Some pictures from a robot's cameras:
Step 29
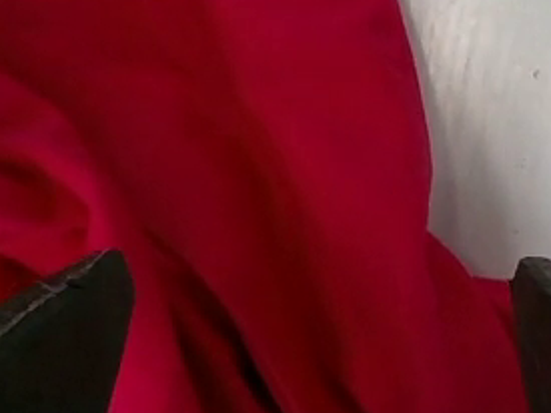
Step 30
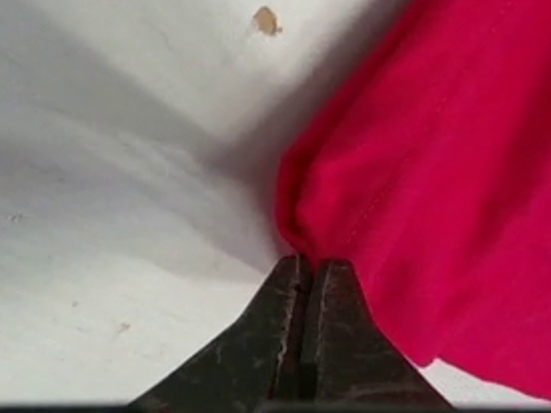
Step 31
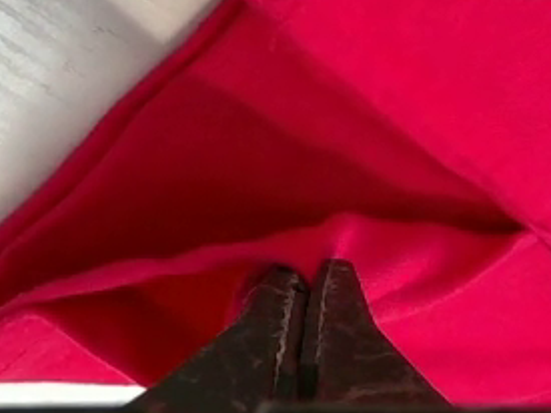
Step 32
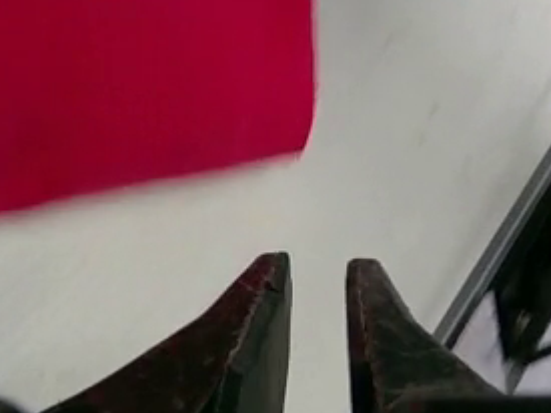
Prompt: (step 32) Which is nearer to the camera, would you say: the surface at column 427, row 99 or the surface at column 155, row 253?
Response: The surface at column 155, row 253.

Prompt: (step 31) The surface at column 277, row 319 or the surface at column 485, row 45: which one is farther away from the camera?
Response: The surface at column 485, row 45.

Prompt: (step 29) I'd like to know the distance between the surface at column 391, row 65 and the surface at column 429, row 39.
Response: 16 millimeters.

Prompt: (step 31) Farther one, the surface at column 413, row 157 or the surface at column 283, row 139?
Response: The surface at column 413, row 157.

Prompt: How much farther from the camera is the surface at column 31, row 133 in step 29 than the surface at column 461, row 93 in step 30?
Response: 44 millimeters.

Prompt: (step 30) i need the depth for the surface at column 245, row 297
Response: 192 millimeters.

